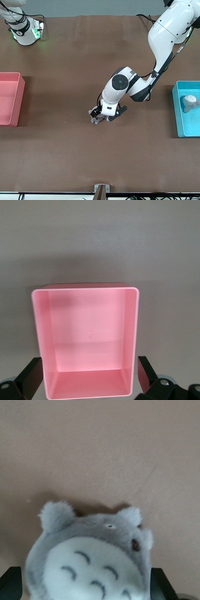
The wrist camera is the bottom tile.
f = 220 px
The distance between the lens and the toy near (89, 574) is 147 millimetres.
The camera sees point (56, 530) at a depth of 162 millimetres.
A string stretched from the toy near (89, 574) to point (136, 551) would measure 40 millimetres.
